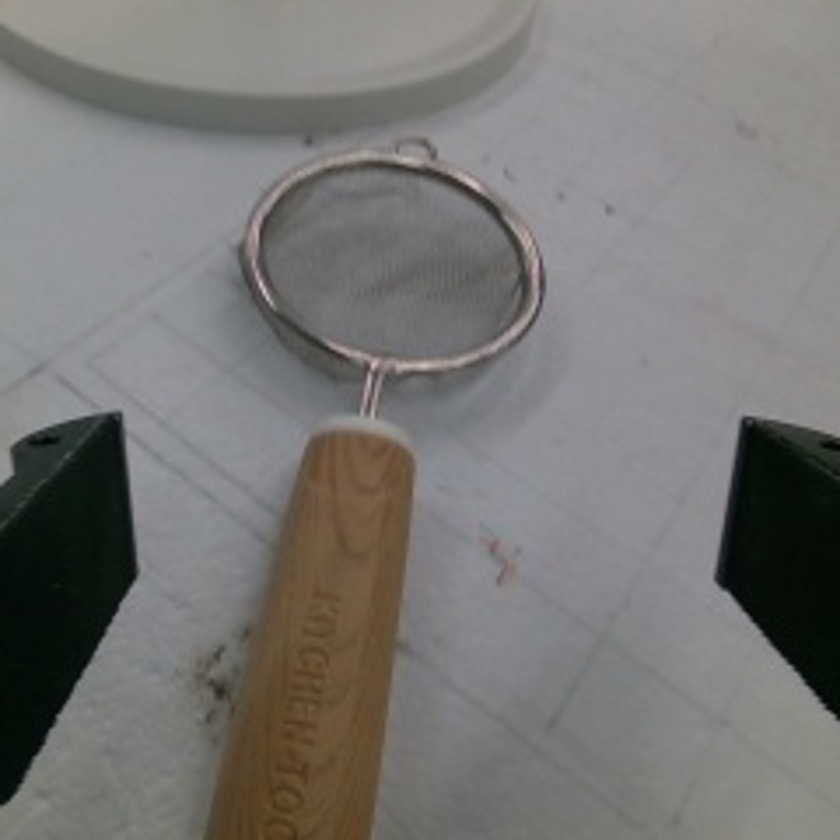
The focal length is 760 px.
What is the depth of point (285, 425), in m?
0.16
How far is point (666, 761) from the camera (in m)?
0.13
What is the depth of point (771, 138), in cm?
25.3
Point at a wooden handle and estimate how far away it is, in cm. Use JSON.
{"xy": [299, 771], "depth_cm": 10.8}
